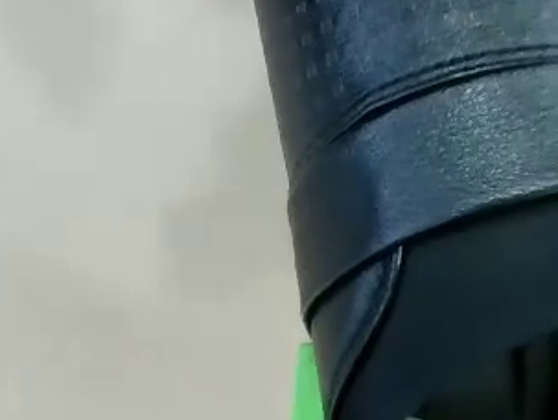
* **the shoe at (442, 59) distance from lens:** 9.8 centimeters
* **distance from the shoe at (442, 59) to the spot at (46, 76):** 25.1 centimeters
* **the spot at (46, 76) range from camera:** 30.4 centimeters
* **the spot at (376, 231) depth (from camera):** 9.7 centimeters
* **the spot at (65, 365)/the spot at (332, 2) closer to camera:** The spot at (332, 2)
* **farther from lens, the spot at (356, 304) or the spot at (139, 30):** The spot at (139, 30)
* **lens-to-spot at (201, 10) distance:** 30.0 centimeters
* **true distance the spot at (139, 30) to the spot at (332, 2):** 21.2 centimeters
